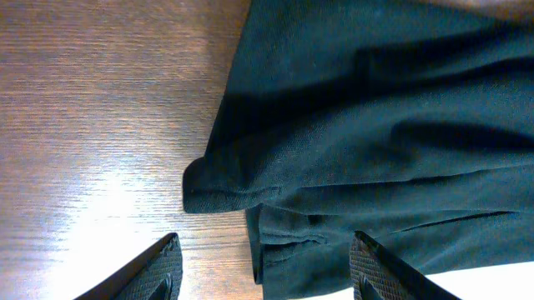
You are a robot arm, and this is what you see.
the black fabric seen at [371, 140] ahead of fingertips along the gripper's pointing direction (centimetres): 7.5
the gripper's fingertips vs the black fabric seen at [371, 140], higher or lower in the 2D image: lower
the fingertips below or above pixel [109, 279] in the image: above
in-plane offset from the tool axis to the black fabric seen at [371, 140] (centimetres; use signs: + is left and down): (-6.2, -0.7)
